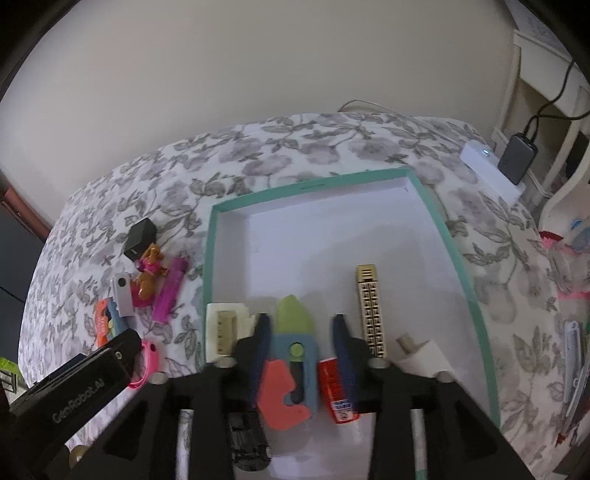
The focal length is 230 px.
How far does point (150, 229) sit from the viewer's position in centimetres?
26.9

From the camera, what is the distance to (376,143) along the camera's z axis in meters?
0.296

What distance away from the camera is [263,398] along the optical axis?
0.471 feet

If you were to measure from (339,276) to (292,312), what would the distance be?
0.191 feet

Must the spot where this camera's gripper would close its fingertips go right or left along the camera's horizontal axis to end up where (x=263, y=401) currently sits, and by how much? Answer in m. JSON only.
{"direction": "left", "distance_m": 0.027}

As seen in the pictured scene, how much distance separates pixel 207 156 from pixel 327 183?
0.244 m

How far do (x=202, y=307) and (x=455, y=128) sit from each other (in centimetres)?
49.7

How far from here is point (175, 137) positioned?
427 mm

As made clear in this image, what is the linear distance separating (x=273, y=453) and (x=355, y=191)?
279 millimetres

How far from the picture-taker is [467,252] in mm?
198

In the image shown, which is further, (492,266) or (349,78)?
(349,78)

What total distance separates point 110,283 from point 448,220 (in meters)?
0.470

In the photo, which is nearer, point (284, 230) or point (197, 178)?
point (284, 230)

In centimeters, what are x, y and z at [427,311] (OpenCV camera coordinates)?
(11.5, 4.6, 17.7)

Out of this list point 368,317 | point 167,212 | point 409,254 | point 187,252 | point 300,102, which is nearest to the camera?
point 368,317

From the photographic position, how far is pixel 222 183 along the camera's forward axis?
11.73 inches

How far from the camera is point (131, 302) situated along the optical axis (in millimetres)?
199

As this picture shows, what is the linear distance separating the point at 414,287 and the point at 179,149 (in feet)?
1.601

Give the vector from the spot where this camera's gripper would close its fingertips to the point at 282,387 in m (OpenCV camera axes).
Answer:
(-0.013, 0.057, 0.020)

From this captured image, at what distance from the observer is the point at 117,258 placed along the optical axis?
0.908 feet

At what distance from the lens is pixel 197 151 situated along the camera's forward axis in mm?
365

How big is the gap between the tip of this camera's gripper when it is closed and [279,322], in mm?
52

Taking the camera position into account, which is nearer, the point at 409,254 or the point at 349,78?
the point at 409,254

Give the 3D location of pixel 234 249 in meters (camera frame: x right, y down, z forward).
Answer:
(-0.071, -0.012, 0.241)

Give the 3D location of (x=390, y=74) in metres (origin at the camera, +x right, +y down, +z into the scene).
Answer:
(0.171, -0.345, 0.291)

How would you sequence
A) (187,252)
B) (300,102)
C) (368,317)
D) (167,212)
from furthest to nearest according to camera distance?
(300,102) → (167,212) → (187,252) → (368,317)

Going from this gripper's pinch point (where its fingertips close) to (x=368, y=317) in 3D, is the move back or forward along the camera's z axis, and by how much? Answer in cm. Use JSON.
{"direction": "forward", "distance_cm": 3.7}
